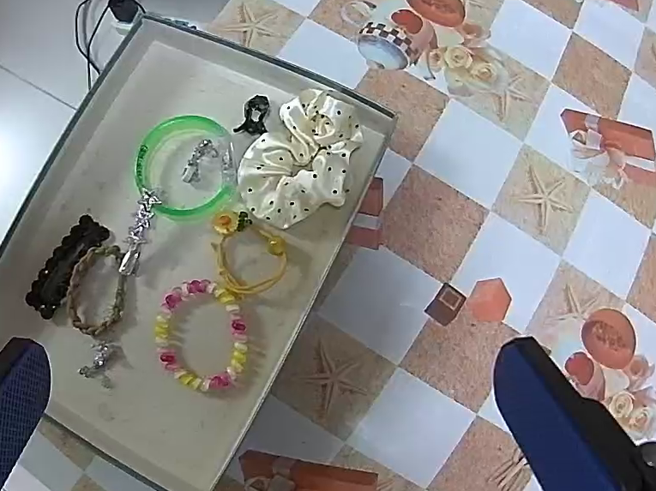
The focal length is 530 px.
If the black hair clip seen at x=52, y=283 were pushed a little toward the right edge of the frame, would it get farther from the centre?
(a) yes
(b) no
b
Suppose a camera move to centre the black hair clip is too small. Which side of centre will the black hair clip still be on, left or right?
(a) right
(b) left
b
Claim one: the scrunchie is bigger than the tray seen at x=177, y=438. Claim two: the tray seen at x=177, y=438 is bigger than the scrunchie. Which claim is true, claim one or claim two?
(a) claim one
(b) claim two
b
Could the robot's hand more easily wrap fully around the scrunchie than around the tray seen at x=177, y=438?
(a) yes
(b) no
a
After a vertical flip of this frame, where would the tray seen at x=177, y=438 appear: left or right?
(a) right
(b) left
b
